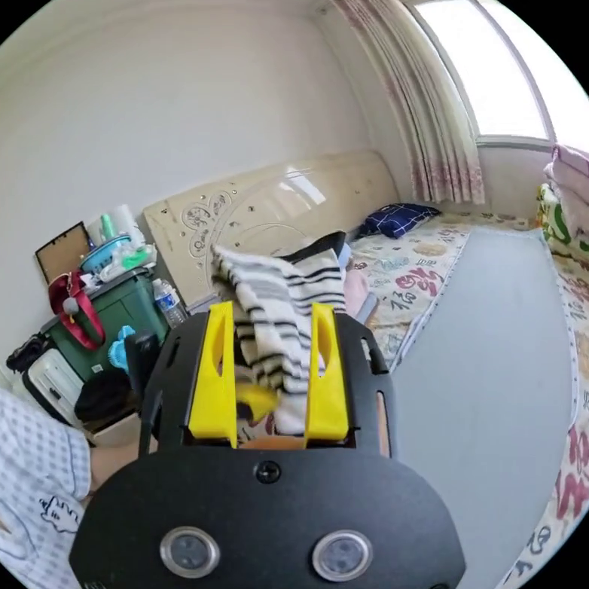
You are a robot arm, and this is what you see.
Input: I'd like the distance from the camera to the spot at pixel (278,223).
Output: 1.367 meters or so.
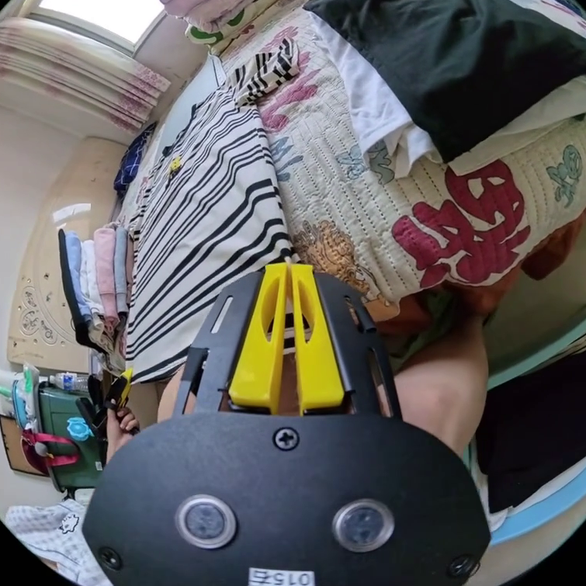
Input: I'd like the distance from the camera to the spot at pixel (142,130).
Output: 1.486 meters or so.
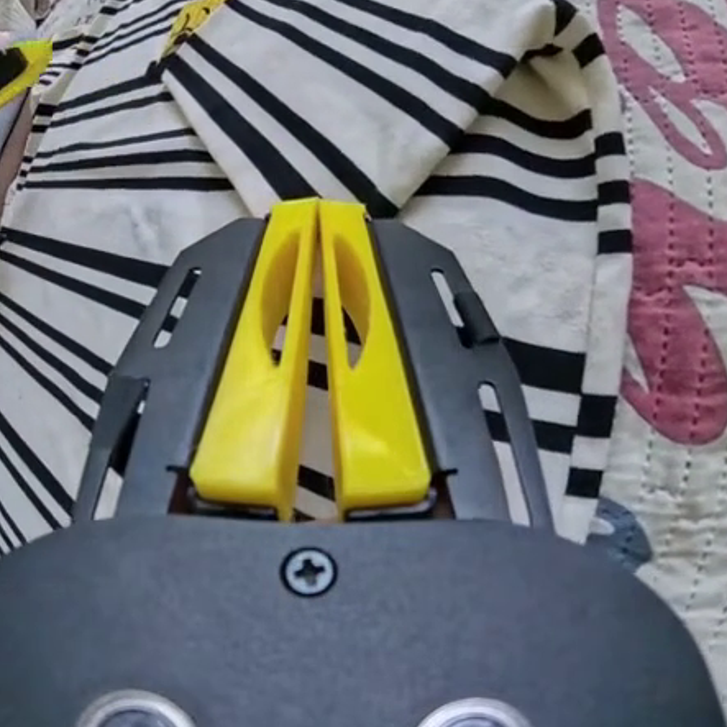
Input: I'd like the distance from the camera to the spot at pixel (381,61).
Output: 0.189 meters or so.
